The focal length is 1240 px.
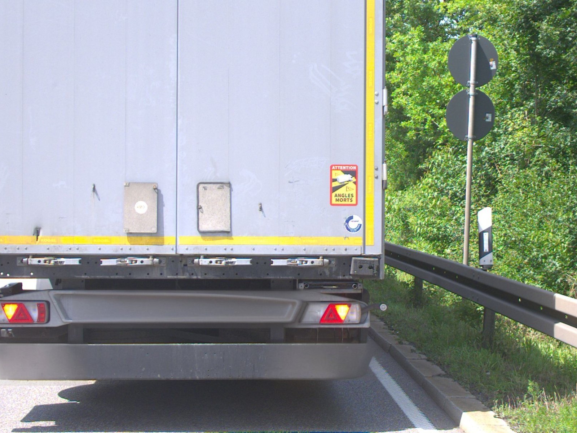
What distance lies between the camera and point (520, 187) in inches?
789

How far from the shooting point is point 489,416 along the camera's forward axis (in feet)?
26.1

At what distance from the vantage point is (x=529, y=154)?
775 inches

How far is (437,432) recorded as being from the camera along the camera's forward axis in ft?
25.9

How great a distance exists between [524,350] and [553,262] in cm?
454

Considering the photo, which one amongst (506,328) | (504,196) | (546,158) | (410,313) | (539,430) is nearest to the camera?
(539,430)

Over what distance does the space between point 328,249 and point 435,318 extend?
652 centimetres

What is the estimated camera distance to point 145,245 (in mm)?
7418

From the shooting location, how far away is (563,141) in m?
19.3

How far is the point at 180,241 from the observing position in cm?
744

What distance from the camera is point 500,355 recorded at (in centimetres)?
1030

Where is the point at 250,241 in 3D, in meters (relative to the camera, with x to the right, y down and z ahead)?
(-0.23, 0.15, 7.48)

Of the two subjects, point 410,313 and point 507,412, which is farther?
point 410,313

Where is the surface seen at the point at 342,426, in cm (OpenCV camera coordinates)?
(35, 134, 795)

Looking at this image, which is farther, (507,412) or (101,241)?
(507,412)

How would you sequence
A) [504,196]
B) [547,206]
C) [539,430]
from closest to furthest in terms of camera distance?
[539,430] → [547,206] → [504,196]

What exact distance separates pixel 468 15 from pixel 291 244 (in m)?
24.0

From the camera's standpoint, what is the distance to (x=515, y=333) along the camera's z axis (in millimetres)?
11168

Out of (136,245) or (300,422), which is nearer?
(136,245)

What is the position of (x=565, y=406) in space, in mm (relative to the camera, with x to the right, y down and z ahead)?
(1856, 1264, 8323)

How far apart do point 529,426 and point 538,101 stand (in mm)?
14134

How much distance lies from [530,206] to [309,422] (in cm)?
1089

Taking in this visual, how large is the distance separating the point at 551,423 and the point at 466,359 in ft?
9.92
